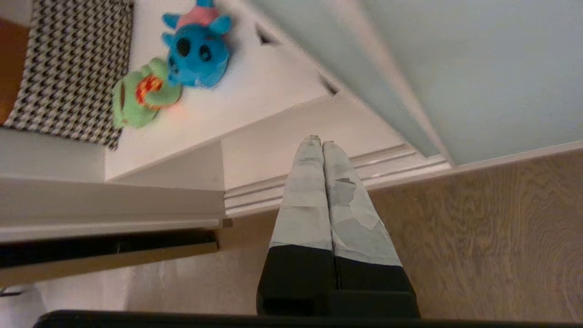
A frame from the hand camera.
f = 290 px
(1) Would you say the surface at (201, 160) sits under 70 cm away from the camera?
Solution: no
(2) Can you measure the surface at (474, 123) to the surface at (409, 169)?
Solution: ~39.9 cm
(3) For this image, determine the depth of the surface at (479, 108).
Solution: ~38.6 cm
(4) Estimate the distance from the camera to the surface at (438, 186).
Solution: ~85.4 cm
